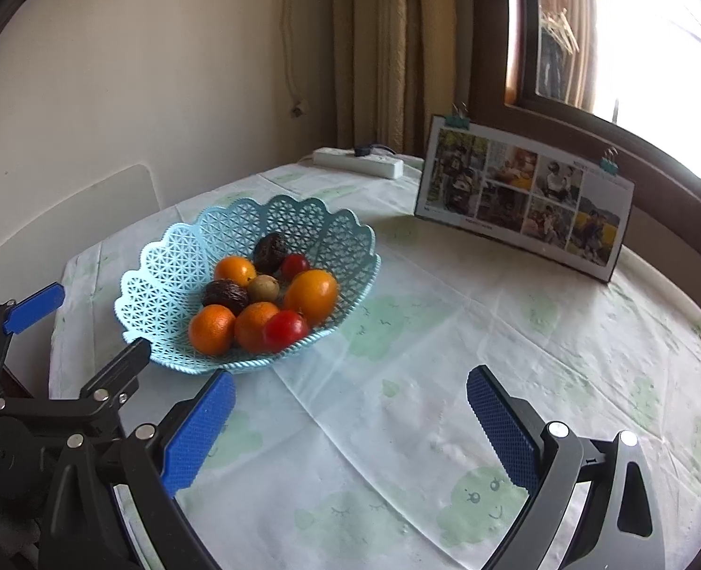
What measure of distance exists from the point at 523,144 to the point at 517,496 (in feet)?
1.187

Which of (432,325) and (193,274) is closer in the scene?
(432,325)

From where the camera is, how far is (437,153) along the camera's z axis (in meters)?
0.339

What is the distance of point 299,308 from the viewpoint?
19.6 cm

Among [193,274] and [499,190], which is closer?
[193,274]

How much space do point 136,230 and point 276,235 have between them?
0.304 m

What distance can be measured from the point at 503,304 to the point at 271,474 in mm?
239

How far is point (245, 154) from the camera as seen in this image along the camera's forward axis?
752 millimetres

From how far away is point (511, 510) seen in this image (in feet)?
0.366

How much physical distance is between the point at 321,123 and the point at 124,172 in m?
0.622

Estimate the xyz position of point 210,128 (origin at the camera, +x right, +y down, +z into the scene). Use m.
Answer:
(-0.382, -0.429, 0.640)

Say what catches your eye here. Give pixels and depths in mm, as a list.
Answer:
- light blue lattice basket (166, 282): 236 mm
- round table (448, 344): 215 mm
- photo calendar (525, 200): 303 mm
- white power strip (359, 161): 510 mm

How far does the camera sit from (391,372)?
0.644ft

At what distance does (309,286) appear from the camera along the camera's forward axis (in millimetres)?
200

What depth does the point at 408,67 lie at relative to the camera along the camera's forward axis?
606 mm

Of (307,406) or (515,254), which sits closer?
(307,406)

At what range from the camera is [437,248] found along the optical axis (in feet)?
1.054

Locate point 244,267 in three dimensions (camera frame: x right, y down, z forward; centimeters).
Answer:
(-9.2, -1.5, 23.9)
